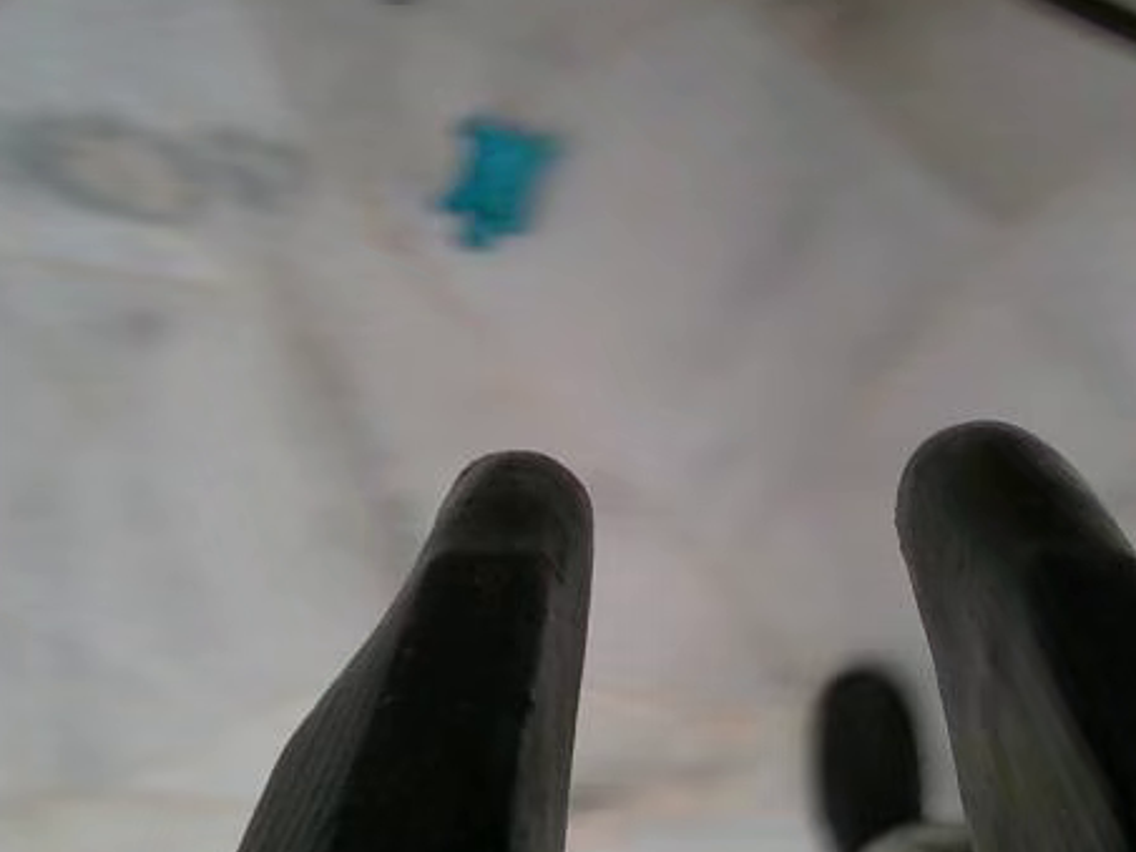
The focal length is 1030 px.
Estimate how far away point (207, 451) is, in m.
0.753
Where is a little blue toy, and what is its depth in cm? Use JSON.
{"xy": [493, 197], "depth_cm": 71.5}
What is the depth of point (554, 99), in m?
0.733
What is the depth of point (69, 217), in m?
0.785
